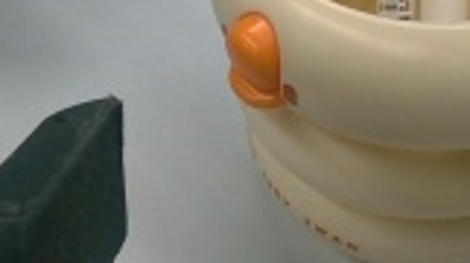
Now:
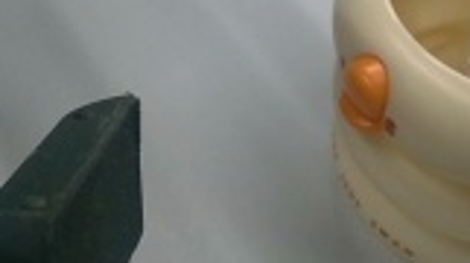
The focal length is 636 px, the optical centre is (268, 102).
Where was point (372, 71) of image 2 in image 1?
[256, 31]
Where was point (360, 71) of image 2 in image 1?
[243, 34]
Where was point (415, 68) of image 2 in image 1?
[307, 17]
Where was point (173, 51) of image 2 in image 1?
[60, 70]
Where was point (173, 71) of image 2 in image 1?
[62, 92]
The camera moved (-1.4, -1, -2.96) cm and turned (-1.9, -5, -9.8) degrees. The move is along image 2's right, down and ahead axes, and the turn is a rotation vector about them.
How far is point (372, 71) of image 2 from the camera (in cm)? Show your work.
Match in image 1: (256, 31)
Lens distortion: small
Without the rotation = (256, 31) rotated by (1.9, 5, 9.8) degrees = (326, 13)
Disparity in y = 13 - 71 = -58 px
Pixels from centre = 13 - 102 = -89 px
Depth = (focal length × move down - pixels from centre × move ahead) / disparity = (636 × (-1) - (-89) × (-2.96)) / (-58) = (-636 - 263.44) / (-58) = -899.44 / (-58) = 15.5 cm
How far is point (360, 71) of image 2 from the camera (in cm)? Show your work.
Match in image 1: (243, 34)
Lens distortion: small
Without the rotation = (243, 34) rotated by (1.9, 5, 9.8) degrees = (312, 14)
Disparity in y = 14 - 71 = -57 px
Pixels from centre = 14 - 102 = -88 px
Depth = (focal length × move down - pixels from centre × move ahead) / disparity = (636 × (-1) - (-88) × (-2.96)) / (-57) = (-636 - 260.48) / (-57) = -896.48 / (-57) = 15.7 cm
